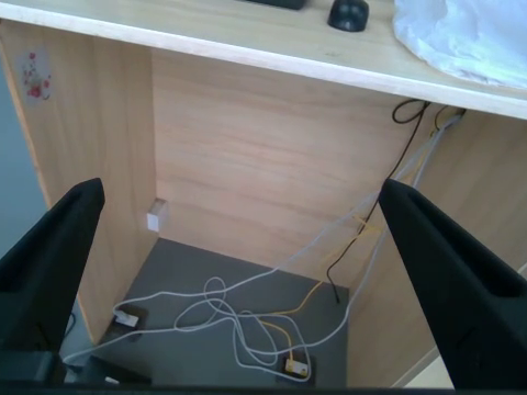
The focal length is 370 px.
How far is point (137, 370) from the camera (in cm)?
107.1
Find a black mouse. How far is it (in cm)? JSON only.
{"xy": [348, 15], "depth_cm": 46.4}
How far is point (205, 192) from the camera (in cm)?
116.5
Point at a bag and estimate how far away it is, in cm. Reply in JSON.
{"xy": [493, 42], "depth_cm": 37.6}
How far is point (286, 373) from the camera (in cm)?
107.8
